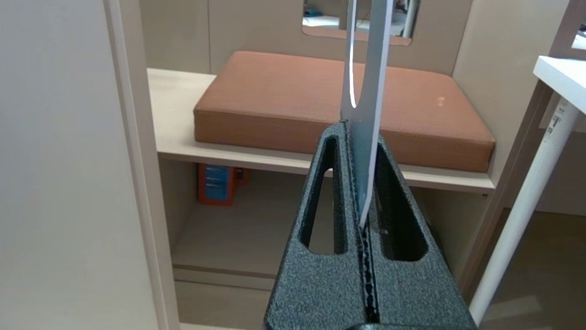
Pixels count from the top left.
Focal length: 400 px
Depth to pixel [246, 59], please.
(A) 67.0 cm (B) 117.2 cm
(B)

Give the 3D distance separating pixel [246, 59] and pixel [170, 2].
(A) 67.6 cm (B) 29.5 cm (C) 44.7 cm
(B)

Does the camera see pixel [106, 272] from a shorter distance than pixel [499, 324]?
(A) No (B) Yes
(B)

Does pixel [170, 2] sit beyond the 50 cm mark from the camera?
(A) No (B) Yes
(B)

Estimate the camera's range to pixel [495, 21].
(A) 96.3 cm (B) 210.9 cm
(A)

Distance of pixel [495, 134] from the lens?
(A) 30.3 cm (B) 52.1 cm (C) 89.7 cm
(C)

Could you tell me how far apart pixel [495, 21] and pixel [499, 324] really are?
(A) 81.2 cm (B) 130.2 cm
(A)

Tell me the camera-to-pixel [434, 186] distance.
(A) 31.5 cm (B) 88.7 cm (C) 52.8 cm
(B)

